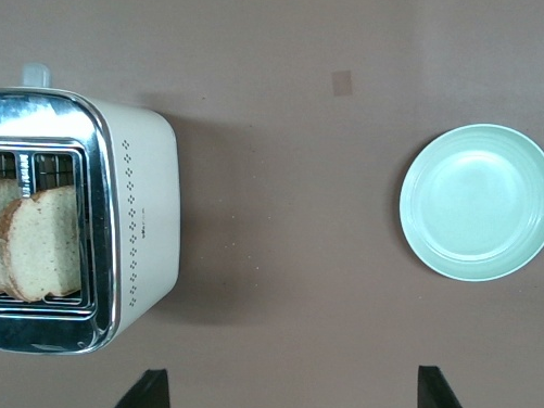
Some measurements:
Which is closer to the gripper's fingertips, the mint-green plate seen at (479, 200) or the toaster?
the toaster
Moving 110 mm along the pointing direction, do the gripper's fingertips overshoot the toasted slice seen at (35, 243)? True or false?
false
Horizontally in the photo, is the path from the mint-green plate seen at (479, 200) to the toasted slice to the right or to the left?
left
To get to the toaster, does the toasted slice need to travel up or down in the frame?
up
